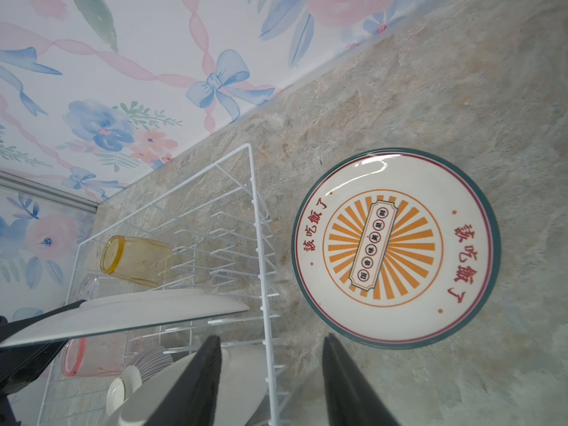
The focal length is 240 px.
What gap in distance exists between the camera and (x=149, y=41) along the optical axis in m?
0.38

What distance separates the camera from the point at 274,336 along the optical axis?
12.46 inches

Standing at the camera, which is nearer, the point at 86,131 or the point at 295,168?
the point at 295,168

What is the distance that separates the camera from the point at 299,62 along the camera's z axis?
436 mm

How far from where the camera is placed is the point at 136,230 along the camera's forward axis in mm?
591

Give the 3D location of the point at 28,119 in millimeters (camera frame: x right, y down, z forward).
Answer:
(-562, -194, 492)

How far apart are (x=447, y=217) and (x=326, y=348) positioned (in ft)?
0.72

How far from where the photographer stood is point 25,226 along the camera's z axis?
2.189 ft

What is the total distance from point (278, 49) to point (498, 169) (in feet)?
1.17

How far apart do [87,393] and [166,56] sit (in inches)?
26.26

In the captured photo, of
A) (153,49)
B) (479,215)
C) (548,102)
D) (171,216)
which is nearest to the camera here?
(479,215)

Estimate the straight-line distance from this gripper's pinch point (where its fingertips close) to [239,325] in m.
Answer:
0.28

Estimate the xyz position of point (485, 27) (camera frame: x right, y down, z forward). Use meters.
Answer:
(0.239, -0.206, 0.298)

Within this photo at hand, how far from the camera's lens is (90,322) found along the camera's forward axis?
0.561ft

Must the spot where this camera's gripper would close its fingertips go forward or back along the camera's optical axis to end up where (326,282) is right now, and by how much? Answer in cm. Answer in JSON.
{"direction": "forward", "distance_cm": 19.1}

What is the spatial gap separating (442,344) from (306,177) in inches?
9.57

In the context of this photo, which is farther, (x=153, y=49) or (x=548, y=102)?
(x=153, y=49)

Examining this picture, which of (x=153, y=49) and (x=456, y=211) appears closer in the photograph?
(x=456, y=211)

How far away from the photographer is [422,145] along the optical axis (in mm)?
294

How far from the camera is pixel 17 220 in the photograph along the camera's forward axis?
0.66 m

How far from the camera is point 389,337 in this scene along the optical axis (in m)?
0.23

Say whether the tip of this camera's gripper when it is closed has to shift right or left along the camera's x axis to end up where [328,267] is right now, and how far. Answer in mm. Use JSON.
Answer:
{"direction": "right", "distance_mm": 59}

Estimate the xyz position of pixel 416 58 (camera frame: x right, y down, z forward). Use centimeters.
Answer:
(17.7, -19.5, 33.2)

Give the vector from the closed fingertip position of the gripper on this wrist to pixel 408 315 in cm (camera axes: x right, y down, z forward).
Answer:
(12.6, 4.3, 14.3)

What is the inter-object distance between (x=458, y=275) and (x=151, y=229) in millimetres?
582

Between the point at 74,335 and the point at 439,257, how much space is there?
1.012 ft

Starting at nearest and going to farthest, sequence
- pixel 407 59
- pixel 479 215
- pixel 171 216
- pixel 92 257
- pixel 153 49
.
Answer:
pixel 479 215 < pixel 407 59 < pixel 153 49 < pixel 171 216 < pixel 92 257
